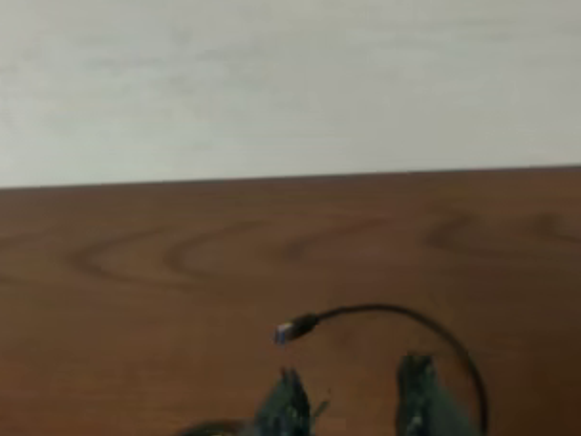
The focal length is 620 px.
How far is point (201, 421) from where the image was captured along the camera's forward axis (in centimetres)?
45.9

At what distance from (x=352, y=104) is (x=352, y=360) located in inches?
9.08

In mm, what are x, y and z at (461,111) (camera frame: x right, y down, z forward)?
(157, -97, 554)

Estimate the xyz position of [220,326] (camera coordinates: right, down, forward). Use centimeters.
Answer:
(-5.6, 8.9, 51.9)

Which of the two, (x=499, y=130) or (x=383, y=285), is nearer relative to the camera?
(x=383, y=285)

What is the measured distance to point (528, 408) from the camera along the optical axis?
42.0cm

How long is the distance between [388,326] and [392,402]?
2.63 inches

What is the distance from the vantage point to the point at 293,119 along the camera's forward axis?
0.582 m

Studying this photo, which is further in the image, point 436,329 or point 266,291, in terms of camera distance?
point 266,291

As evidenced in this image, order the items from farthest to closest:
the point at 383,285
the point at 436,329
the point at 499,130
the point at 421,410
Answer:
the point at 499,130 → the point at 383,285 → the point at 436,329 → the point at 421,410

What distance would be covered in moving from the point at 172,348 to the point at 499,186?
0.332 meters

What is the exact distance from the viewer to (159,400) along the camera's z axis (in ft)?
1.569

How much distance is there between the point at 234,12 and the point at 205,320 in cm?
25.7

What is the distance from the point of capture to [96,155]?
639 mm

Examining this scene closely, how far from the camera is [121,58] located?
0.557m

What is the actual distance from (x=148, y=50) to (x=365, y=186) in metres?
0.238

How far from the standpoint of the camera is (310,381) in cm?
46.7

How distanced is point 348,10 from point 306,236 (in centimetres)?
20.4

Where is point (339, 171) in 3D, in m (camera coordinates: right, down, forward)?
(0.050, -0.047, 0.618)

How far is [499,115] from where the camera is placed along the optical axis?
55.3 cm

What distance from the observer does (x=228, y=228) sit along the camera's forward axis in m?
0.602

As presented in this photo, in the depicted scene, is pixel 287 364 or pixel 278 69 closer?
pixel 287 364

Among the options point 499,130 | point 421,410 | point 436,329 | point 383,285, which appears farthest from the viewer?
point 499,130
